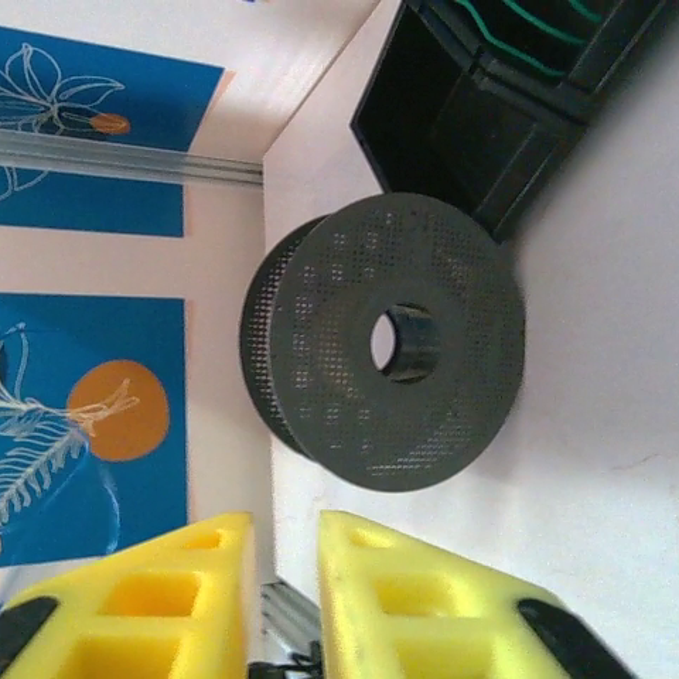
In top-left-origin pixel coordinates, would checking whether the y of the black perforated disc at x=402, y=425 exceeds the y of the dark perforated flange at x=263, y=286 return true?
yes

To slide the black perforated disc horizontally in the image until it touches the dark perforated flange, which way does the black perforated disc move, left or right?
left

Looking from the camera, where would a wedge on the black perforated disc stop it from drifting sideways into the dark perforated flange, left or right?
left

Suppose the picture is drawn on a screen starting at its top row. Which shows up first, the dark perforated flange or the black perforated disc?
the dark perforated flange

